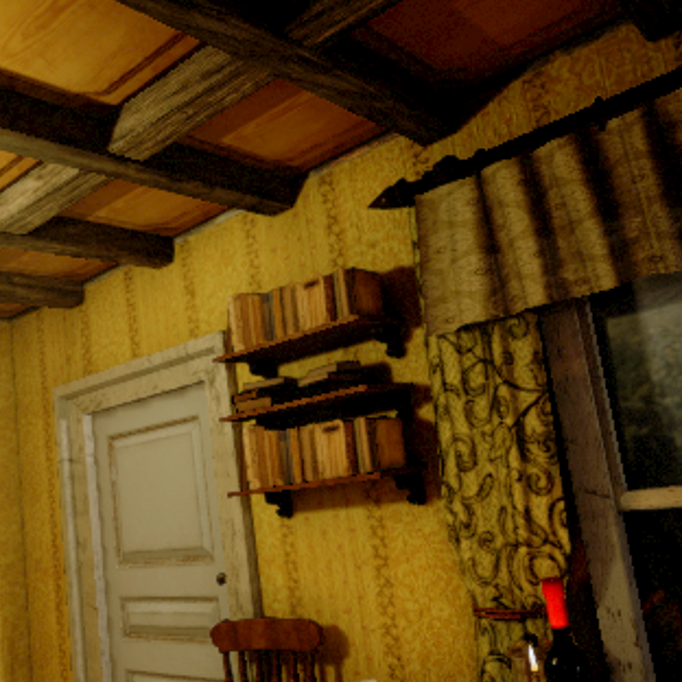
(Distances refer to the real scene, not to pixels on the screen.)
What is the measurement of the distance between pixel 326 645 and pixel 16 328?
3009 mm

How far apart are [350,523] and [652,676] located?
1.18 metres

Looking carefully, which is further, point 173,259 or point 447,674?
point 173,259

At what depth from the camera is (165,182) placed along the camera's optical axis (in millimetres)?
2647

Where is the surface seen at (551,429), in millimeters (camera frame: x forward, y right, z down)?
(2109, 651, 271)

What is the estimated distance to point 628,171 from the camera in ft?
6.23

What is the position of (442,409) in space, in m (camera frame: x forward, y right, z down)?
(2.33, 0.35, 0.23)

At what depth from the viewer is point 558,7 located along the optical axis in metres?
2.06

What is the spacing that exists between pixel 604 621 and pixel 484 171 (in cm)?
144

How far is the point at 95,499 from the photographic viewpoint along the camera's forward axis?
13.2ft

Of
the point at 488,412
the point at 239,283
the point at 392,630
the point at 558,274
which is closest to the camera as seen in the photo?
the point at 558,274

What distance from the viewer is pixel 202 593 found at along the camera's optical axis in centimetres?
342

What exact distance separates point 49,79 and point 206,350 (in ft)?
4.85

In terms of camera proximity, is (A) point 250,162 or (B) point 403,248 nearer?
(B) point 403,248

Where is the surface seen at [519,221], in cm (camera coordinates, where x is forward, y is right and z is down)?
(210, 55, -36)

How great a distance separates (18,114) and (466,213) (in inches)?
55.4

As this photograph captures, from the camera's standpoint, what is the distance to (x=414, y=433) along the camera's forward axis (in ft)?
8.51

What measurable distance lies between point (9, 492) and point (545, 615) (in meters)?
3.54

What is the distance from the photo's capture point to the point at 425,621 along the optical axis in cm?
253

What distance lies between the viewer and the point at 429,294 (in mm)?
2319

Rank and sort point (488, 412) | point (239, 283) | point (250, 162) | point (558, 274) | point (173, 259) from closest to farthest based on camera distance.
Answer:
point (558, 274), point (488, 412), point (250, 162), point (239, 283), point (173, 259)

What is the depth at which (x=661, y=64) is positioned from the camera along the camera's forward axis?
6.76ft

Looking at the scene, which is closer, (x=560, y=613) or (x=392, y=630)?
(x=560, y=613)
